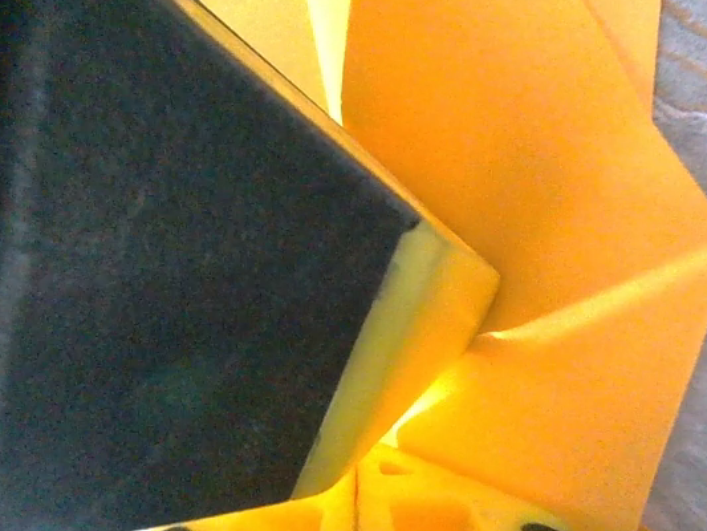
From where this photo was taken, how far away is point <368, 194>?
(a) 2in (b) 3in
a
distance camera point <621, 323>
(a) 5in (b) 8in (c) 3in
c
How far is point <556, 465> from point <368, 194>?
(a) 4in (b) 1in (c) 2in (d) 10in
c
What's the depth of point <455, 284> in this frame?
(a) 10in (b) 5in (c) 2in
c
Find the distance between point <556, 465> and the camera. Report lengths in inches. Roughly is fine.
3in
